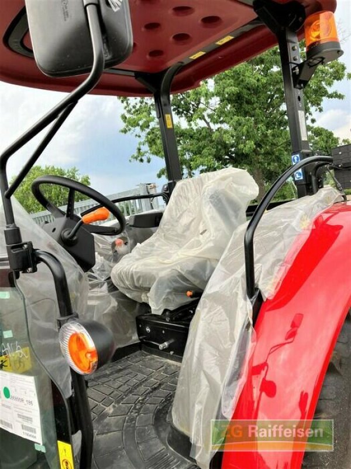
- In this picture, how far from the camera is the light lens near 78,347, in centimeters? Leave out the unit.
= 157.0
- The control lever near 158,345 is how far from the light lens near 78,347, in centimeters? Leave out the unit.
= 88.3
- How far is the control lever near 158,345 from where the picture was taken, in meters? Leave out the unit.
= 2.420
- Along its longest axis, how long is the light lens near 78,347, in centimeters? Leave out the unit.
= 14.8
